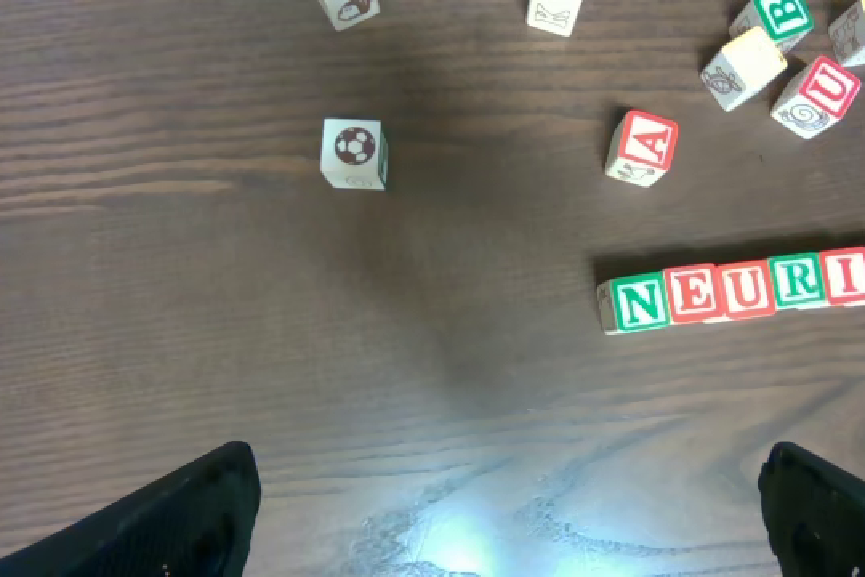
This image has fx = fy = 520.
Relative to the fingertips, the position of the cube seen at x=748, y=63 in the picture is higher.
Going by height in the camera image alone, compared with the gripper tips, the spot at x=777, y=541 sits lower.
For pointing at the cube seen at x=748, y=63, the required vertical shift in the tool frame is up.
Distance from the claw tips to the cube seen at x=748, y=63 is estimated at 29.2 centimetres.
